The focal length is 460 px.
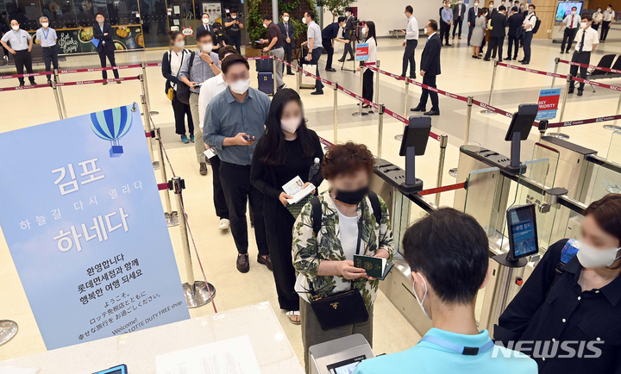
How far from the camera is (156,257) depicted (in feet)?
8.21

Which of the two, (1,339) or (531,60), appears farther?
(531,60)

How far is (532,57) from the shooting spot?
50.0 ft

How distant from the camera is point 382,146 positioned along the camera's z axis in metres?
6.95

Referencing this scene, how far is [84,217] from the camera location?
2145mm

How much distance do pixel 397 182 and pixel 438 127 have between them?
4933mm

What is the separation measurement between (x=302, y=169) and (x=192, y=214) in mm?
2416

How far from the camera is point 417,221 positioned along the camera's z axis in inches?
51.1

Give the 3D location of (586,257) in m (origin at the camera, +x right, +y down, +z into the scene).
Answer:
(1.01, 0.26, 1.68)

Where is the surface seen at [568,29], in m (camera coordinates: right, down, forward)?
(8.75, -5.33, 15.56)

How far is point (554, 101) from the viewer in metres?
5.20

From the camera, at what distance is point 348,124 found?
314 inches

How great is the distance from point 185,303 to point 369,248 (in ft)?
3.92

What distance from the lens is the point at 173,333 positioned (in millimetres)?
1830

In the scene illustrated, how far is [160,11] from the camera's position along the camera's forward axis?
17.3m

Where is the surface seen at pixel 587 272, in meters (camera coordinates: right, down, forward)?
(1.06, 0.33, 1.76)

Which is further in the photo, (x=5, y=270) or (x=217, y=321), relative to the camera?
(x=5, y=270)

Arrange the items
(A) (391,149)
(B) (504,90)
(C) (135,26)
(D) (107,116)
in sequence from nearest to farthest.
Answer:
(D) (107,116) < (A) (391,149) < (B) (504,90) < (C) (135,26)

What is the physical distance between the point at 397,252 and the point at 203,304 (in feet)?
5.10

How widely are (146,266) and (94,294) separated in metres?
0.29

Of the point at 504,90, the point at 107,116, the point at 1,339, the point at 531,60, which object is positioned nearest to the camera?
the point at 107,116

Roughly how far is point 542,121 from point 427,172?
158cm

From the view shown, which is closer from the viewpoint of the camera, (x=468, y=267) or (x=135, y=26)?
(x=468, y=267)
